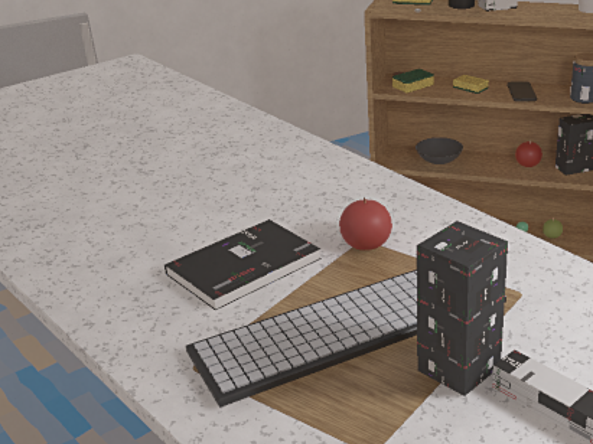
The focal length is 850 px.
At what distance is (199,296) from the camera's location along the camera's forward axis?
1.280 metres

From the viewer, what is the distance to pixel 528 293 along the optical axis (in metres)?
1.219

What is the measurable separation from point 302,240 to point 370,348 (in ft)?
0.962

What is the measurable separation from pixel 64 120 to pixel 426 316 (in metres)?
1.153

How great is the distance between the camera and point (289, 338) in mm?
1149

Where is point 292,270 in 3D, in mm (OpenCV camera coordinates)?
(-6, 75, 1321)

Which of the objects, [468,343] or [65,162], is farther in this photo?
[65,162]

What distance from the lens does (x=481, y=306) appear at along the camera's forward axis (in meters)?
0.991

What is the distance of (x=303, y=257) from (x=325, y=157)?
1.297 feet

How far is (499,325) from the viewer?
1.040 metres

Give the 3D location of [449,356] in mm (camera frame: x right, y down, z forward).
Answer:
(187, 166, 1029)

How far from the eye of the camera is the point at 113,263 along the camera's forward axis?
139.0cm

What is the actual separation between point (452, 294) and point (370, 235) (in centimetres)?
34.8

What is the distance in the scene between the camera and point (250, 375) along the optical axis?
1.088m

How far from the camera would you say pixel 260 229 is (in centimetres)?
140.7
